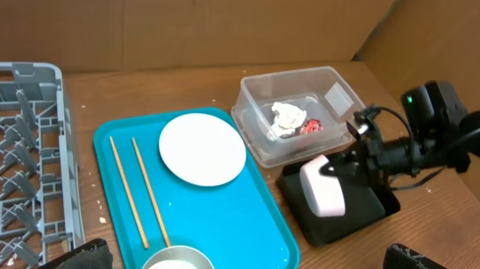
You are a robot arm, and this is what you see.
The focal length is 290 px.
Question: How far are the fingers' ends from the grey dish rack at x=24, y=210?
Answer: 41.4 cm

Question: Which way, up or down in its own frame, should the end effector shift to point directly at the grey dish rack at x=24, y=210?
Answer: down

